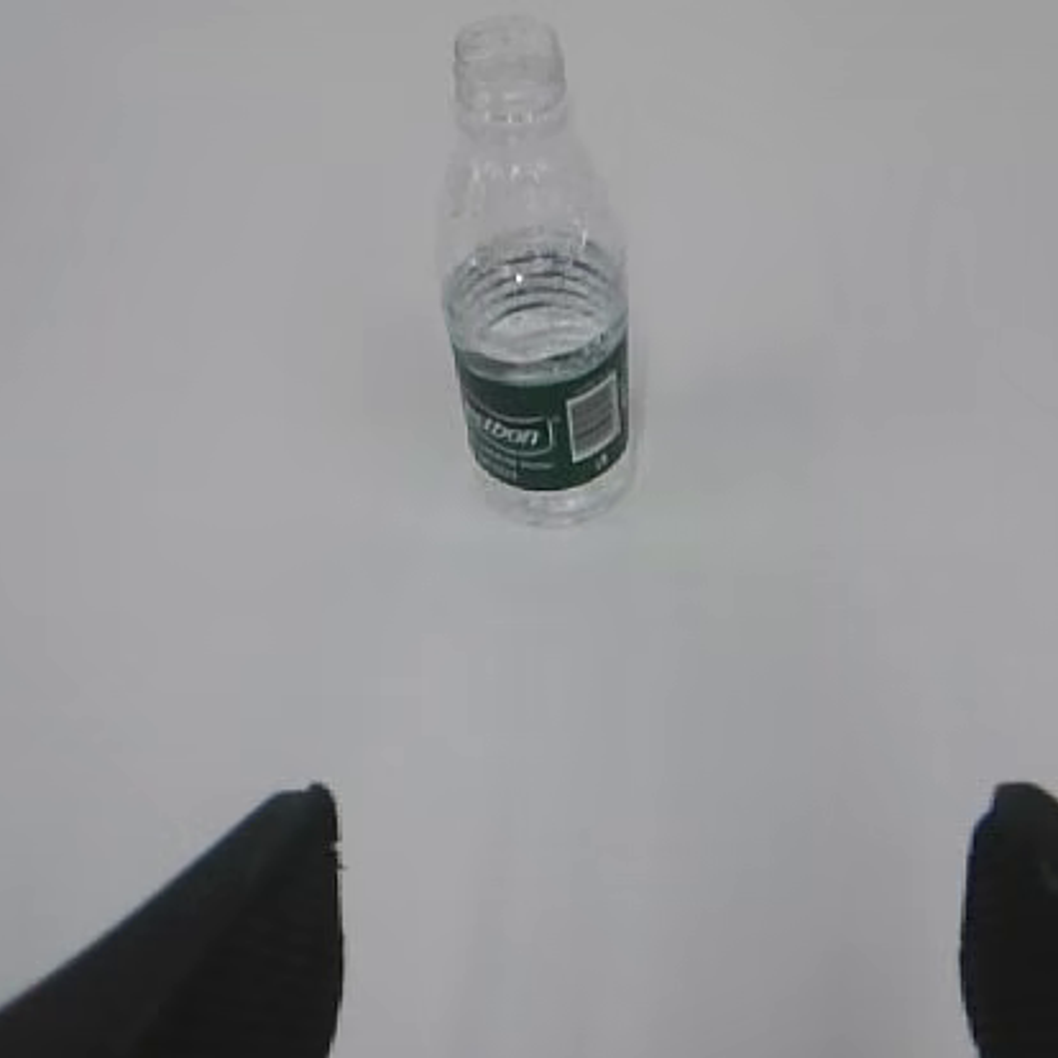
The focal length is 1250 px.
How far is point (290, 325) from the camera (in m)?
0.518
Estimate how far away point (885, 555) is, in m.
0.450
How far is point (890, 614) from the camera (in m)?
0.435
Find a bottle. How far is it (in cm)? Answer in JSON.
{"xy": [532, 249], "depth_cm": 37.1}
